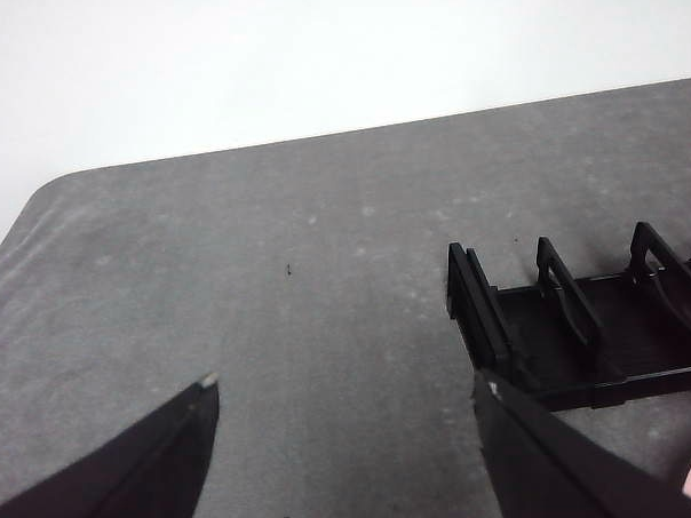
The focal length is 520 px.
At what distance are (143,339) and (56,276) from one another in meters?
0.164

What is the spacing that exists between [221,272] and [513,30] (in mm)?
491

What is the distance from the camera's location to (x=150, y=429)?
94 millimetres

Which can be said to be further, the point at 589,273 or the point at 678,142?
the point at 678,142

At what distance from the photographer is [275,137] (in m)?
0.750

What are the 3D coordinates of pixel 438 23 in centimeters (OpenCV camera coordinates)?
(12.0, -30.3, 67.2)

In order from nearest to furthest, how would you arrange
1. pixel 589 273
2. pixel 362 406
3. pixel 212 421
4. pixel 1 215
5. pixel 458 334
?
pixel 212 421 → pixel 362 406 → pixel 458 334 → pixel 589 273 → pixel 1 215

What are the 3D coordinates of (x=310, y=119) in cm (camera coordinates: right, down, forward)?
(-4.9, -19.8, 73.7)

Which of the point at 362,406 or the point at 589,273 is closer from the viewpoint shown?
the point at 362,406

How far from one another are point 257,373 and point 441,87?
1.600 ft

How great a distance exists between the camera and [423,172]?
0.644 meters

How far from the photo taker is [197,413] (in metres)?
0.106

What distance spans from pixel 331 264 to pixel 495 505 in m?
0.275

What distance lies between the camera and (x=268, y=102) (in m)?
0.715

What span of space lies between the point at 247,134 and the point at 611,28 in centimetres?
51.2

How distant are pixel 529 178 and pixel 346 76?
0.280 meters

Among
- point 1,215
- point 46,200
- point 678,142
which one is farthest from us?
point 1,215

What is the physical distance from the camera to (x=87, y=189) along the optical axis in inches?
27.93

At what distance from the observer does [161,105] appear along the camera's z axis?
705 millimetres

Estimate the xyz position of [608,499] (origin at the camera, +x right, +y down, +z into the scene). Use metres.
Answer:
(0.036, 0.033, 0.071)

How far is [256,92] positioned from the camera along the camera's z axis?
2.315 ft

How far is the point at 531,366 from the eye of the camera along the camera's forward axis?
1.318 ft

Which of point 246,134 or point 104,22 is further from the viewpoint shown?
point 246,134
